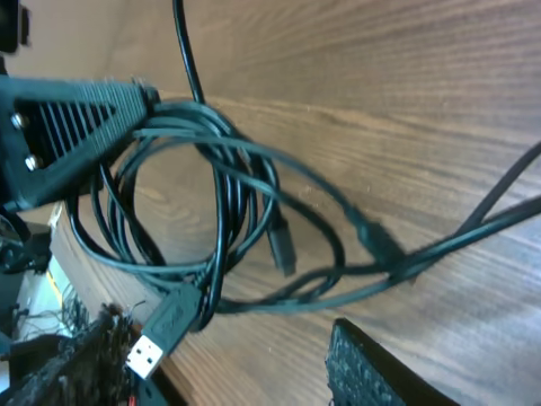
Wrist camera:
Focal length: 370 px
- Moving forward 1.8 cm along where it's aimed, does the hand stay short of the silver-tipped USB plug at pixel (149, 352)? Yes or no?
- yes
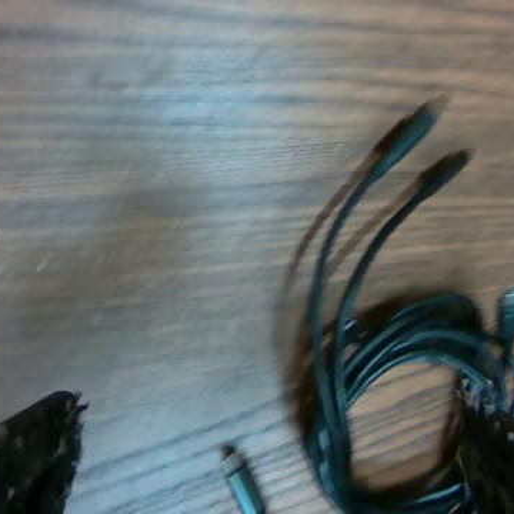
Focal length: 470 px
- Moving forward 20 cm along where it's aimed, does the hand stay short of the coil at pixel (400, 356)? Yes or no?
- no
